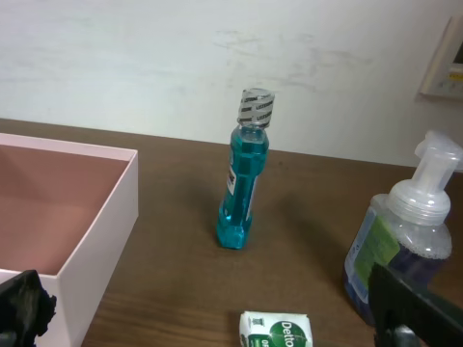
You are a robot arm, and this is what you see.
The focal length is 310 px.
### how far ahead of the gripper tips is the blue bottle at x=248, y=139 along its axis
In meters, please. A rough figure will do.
0.21 m

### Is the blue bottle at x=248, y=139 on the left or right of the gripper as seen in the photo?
right

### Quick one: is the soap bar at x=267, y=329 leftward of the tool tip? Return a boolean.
false

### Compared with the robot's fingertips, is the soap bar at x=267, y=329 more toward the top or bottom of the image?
bottom

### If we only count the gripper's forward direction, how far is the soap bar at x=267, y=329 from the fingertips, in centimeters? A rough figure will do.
10 cm

